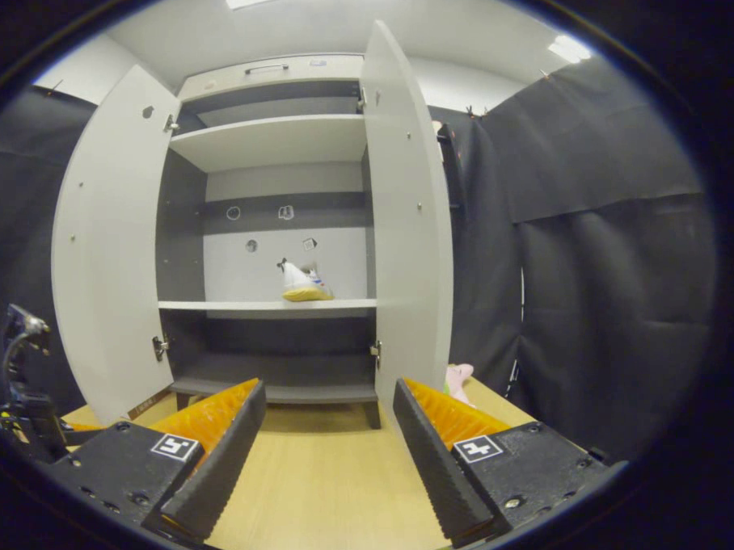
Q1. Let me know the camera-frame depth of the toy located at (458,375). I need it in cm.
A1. about 70.8 cm

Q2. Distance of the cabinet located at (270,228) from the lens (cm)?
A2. about 70.6 cm

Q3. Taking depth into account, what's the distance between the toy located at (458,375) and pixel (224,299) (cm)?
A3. about 76.8 cm

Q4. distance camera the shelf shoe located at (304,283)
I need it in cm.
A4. about 43.8 cm

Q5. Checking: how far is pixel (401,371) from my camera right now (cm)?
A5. about 30.4 cm

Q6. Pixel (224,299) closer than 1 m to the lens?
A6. yep

